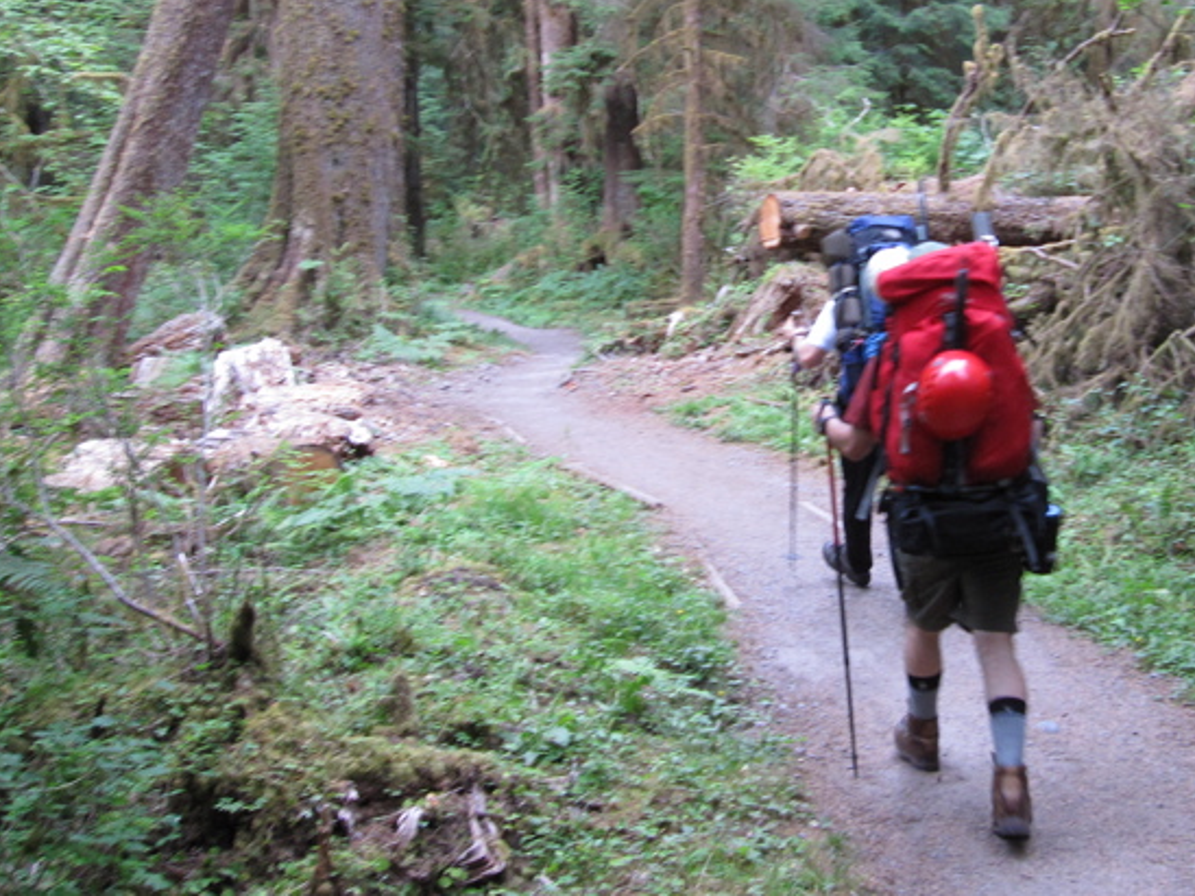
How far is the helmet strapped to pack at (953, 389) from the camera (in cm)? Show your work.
Opposite edges: (953, 349), (953, 440)
Physical size ~ 31.0 cm
Apparent size = 440 - 349 = 91 px
Focal length ~ 1180 px
Distance = focal length * physical size / apparent size = 1180 * 31.0 / 91 = 402.0 cm
